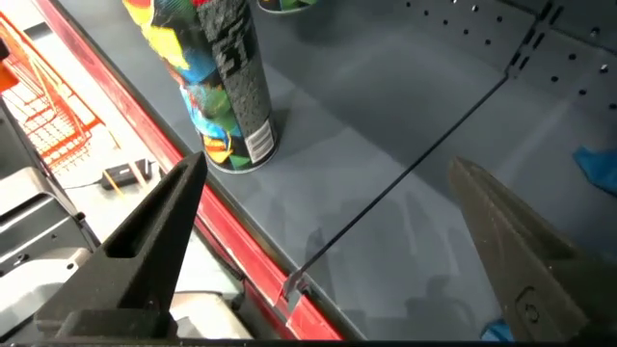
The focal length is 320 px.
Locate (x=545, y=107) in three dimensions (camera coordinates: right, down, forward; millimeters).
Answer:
(223, -63, 287)

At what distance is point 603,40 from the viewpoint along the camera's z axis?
237mm

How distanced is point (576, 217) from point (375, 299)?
0.17 meters

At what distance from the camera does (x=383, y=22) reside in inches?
14.48

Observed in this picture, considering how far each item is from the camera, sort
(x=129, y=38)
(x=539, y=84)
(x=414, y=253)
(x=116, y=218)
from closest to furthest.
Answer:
1. (x=414, y=253)
2. (x=539, y=84)
3. (x=129, y=38)
4. (x=116, y=218)

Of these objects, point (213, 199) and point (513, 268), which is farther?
point (213, 199)

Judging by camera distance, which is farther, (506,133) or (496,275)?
(506,133)

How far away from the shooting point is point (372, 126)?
0.956 feet

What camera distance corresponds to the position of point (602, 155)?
0.825 ft

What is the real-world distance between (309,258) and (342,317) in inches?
1.79

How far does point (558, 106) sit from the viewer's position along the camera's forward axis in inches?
11.23

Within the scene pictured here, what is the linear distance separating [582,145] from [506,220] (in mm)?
259

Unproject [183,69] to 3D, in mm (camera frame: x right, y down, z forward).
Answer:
(-68, -58, 174)

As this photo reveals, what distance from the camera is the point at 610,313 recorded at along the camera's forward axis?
0.204 feet

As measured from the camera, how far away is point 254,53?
0.640ft

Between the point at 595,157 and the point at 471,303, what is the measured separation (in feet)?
0.55

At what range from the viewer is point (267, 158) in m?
0.28
